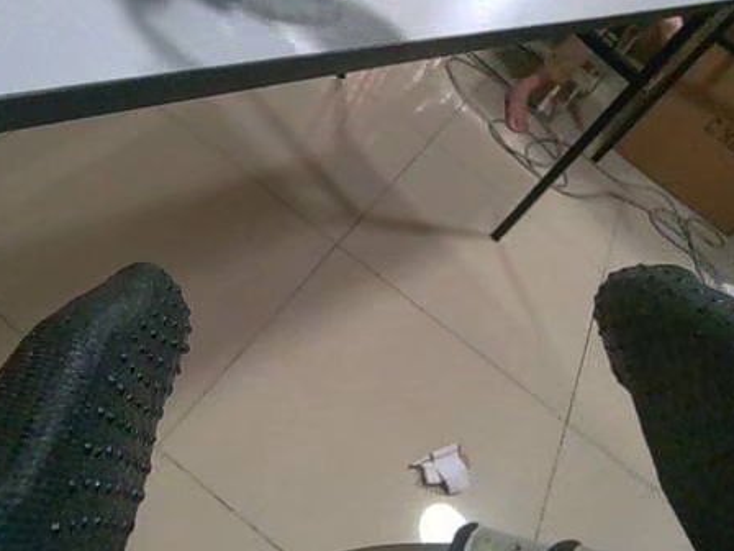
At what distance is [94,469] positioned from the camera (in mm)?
69

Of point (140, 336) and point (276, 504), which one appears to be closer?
point (140, 336)

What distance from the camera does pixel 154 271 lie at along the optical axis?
0.096 m

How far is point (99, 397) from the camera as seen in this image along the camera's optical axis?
0.235 feet

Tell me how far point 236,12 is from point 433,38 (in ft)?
0.391

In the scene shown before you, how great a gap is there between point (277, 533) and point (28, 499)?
0.889m

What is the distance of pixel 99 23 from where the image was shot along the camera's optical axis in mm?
223

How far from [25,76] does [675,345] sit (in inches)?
7.55

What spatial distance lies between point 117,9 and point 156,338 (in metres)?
0.187

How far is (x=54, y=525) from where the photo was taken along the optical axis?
6.2 cm

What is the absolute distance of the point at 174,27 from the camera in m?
0.241

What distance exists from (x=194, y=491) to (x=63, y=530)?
85.6 centimetres

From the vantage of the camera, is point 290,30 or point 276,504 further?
point 276,504

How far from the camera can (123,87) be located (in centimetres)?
21.5

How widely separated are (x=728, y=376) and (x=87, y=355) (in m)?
0.071

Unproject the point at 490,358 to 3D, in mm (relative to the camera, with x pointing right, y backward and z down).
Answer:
(230, -1269, 154)

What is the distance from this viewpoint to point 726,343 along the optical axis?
79 millimetres

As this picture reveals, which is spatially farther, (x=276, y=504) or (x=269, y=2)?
(x=276, y=504)

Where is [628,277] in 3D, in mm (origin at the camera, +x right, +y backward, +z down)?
(38, -100, 0)

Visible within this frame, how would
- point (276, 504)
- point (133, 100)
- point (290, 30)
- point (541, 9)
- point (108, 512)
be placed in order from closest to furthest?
point (108, 512) → point (133, 100) → point (290, 30) → point (541, 9) → point (276, 504)

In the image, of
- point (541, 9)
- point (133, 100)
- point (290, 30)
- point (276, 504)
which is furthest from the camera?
point (276, 504)

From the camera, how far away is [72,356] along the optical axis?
0.071m

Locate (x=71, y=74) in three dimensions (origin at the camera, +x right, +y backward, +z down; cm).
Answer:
(-9.4, -20.3, -6.4)
